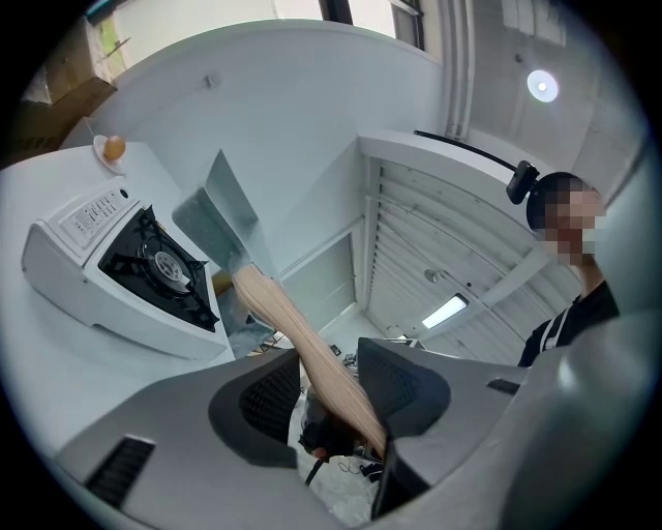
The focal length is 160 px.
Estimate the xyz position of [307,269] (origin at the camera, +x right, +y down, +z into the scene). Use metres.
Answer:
(-0.383, 0.064, 2.555)

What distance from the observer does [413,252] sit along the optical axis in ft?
7.245

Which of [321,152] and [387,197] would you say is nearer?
[321,152]

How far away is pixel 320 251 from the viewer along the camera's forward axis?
2076 millimetres

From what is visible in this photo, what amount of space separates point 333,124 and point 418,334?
452.1cm

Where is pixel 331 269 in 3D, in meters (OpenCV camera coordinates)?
(0.011, 0.075, 3.036)

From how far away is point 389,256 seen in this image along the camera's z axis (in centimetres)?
277.2

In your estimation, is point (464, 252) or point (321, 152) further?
point (464, 252)

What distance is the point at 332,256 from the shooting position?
2796 millimetres

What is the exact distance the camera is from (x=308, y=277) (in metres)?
2.726

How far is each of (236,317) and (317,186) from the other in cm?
146.0

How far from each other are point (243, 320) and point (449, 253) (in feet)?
7.692

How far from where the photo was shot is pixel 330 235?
6.858ft

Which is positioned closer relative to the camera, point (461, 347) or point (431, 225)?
point (431, 225)

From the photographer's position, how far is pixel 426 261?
2.072 metres

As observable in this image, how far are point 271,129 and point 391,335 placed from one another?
19.091ft

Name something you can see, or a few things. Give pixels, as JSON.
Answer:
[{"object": "wooden handle", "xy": [294, 325]}, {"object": "stove", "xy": [93, 274]}, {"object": "frying pan", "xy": [212, 212]}]

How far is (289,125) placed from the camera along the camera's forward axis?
952 mm
